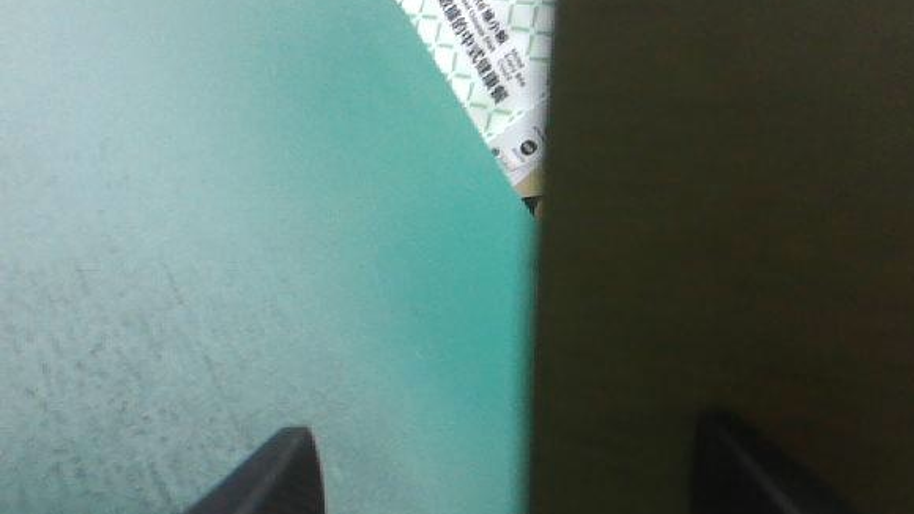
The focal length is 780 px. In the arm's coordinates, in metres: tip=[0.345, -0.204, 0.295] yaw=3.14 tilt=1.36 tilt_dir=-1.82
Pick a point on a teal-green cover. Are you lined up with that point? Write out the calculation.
Teal-green cover: at (191, 246)
Where the gripper would land if lowered straight down: below the image
Error right in the image ~ 0.006 m
Error up in the image ~ 0.274 m
Image right, in the arm's axes = (cos(yaw), sin(yaw)) = (cos(3.14), sin(3.14)) = (-1.000, 0.002)
Image up, in the arm's axes = (-sin(yaw), cos(yaw)) = (-0.002, -1.000)
Move = error right * image right + error up * image up = 0.006 * (-1.000, 0.002) + 0.274 * (-0.002, -1.000) = (-0.007, -0.274) m
New position = tip + move = (0.345, -0.204) + (-0.007, -0.274) = (0.338, -0.478) m
Distance to move = sqrt((-0.007)**2 + (-0.274)**2) = 0.274 m
Lined up (within 0.02 m)? 0.274 >= 0.02, so no
